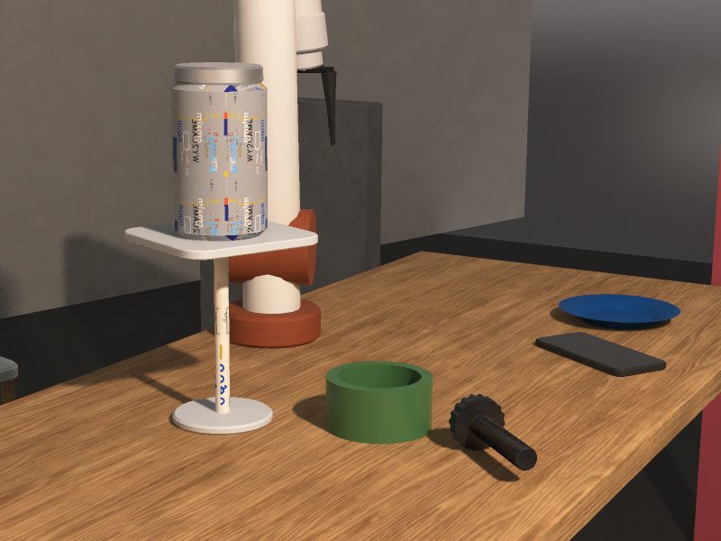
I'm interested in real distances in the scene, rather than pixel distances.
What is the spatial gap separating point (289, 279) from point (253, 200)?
332 millimetres

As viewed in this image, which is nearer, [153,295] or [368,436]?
[368,436]

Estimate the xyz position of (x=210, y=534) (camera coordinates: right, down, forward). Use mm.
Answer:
(-110, 193, 986)

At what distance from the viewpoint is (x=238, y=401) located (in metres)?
1.272

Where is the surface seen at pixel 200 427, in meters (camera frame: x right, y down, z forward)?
(-0.143, 0.141, 1.201)

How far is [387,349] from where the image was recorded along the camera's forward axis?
58.63 inches

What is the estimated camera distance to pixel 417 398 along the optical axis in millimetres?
1188

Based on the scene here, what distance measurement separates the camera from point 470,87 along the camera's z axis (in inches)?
258.88

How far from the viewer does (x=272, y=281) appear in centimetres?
149.0

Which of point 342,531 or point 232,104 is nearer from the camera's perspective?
point 342,531

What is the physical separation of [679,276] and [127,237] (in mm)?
4724

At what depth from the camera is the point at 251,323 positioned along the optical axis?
1.479 metres

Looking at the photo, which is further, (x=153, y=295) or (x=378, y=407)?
(x=153, y=295)

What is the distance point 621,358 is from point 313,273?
35.6 centimetres

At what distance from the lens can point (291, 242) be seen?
117.6 cm

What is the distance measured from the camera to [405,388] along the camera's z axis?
118.4cm

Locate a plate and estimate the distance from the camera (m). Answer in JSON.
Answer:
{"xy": [619, 310], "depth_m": 1.663}

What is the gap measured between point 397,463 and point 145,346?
3424mm
